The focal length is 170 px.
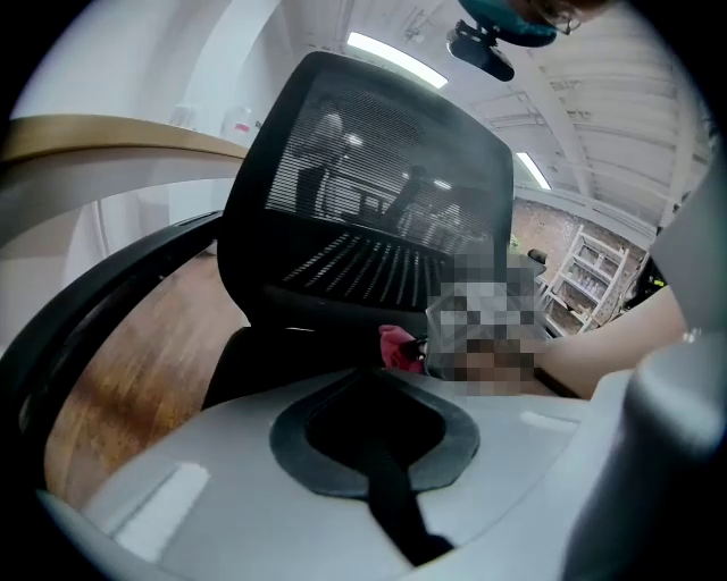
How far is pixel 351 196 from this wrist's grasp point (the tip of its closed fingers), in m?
0.204

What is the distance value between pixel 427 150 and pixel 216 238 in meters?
0.334

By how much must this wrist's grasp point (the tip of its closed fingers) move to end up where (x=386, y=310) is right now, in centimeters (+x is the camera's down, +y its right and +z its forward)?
(-0.8, 3.2, 19.6)

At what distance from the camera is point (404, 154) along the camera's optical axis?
0.223 m

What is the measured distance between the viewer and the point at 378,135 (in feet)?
0.681

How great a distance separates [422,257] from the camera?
27.0cm

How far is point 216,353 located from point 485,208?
1.034 meters

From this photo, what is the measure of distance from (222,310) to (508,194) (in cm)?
125.6

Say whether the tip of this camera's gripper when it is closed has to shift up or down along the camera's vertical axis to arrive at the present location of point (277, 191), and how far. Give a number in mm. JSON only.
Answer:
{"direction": "up", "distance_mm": 168}

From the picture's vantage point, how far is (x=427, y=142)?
229mm

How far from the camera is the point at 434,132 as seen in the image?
22.9 centimetres

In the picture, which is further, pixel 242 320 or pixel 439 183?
pixel 242 320

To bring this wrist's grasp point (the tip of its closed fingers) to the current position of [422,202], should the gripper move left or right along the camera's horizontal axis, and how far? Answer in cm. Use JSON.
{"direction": "right", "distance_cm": 8.1}

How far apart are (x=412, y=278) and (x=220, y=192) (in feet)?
5.930

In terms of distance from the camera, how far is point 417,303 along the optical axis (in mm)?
304

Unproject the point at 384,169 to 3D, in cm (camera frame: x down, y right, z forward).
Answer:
(-16.9, 2.8, 22.0)

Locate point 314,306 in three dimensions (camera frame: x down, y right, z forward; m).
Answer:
(0.035, -0.083, 0.272)

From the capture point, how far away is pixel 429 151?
232 millimetres

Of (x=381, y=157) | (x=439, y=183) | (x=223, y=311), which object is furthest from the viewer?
(x=223, y=311)

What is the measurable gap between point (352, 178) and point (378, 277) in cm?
15.0

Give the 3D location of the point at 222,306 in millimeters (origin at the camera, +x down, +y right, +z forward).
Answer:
(122, -807, 803)

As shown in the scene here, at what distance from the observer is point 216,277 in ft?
3.167

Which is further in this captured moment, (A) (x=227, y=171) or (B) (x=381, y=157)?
(A) (x=227, y=171)

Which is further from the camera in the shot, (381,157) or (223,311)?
(223,311)

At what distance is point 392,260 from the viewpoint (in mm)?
263

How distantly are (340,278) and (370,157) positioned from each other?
183 mm

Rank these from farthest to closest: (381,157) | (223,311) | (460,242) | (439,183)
(223,311)
(460,242)
(439,183)
(381,157)
